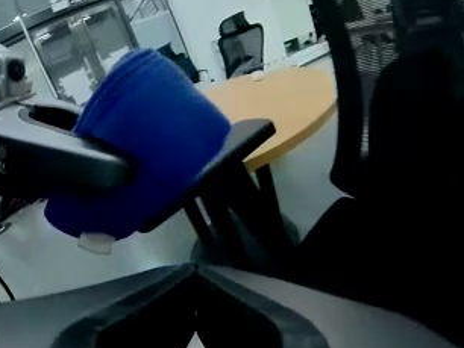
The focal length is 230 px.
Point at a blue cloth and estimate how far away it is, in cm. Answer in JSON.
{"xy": [146, 112], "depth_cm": 13.3}
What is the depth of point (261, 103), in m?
0.642
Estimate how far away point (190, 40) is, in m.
4.046
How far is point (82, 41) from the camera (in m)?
3.524
